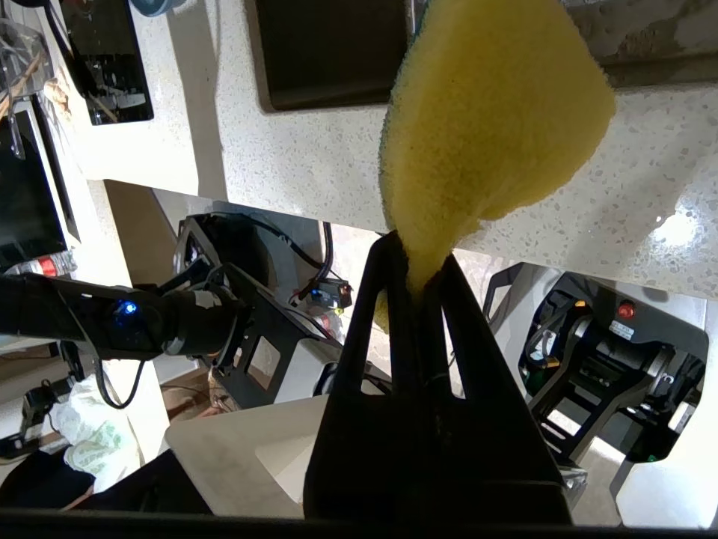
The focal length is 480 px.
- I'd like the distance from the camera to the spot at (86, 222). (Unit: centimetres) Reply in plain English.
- That's 125 centimeters.
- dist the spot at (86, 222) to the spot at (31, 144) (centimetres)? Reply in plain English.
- Estimated: 22 centimeters.
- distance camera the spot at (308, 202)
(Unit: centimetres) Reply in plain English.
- Estimated at 46 centimeters.
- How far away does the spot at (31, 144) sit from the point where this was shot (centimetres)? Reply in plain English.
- Depth: 117 centimeters.
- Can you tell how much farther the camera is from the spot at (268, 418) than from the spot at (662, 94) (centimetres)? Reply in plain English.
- Something like 16 centimeters.
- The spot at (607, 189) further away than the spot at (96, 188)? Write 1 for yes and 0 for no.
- 0
